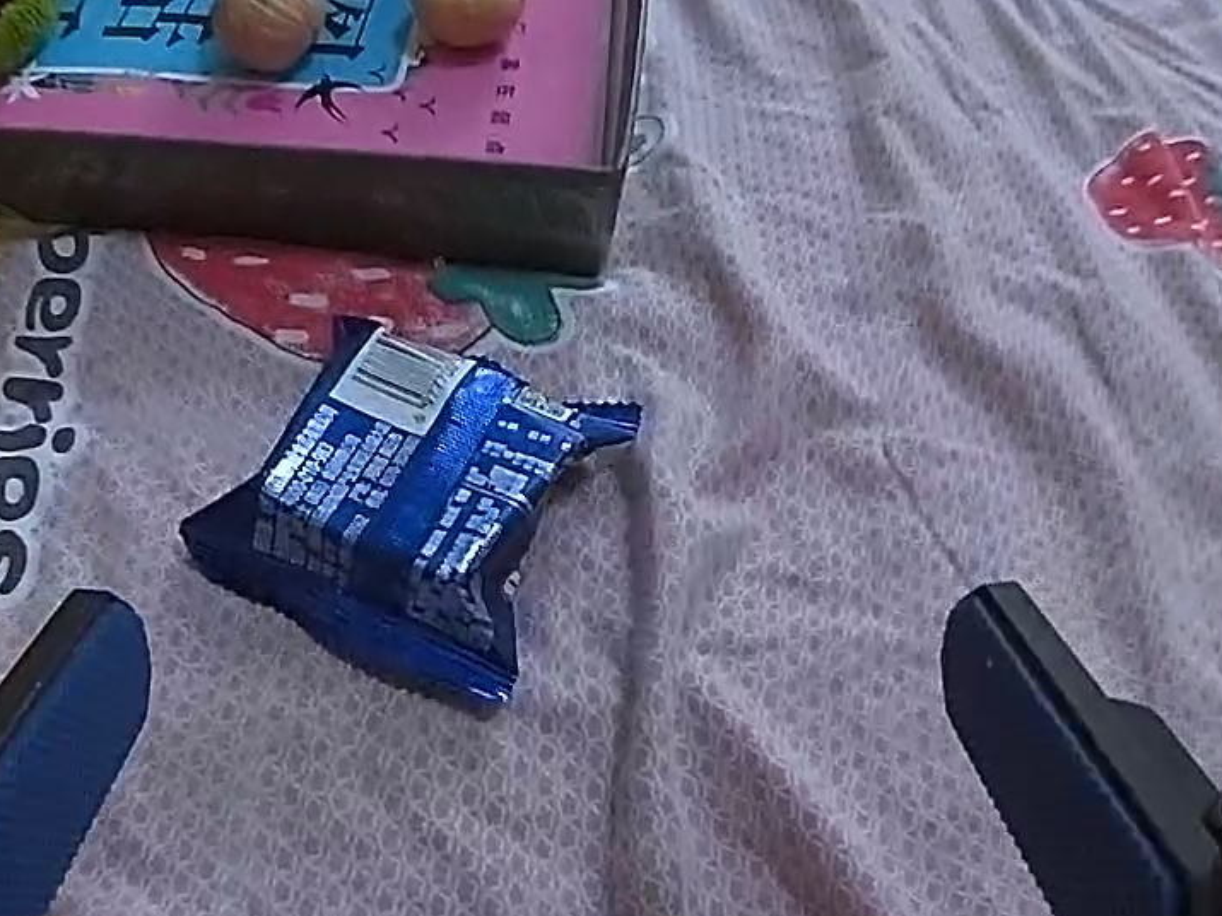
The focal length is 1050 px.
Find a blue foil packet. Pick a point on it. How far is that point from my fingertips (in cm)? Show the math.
Where the fingertips would meet: at (561, 594), depth: about 12.9 cm
Blue foil packet: at (387, 525), depth: about 18.7 cm
Forward = object depth - fingertip depth = 18.7 - 12.9 = 5.8 cm
Right of the fingertips: about -3.1 cm
Down from the fingertips: about 0.4 cm
Total distance = sqrt(forward^2 + right^2 + down^2) = sqrt(5.8^2 + (-3.1)^2 + 0.4^2) = 6.6 cm
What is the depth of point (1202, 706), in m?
0.18
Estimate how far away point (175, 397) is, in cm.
23.1
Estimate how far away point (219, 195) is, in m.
0.26
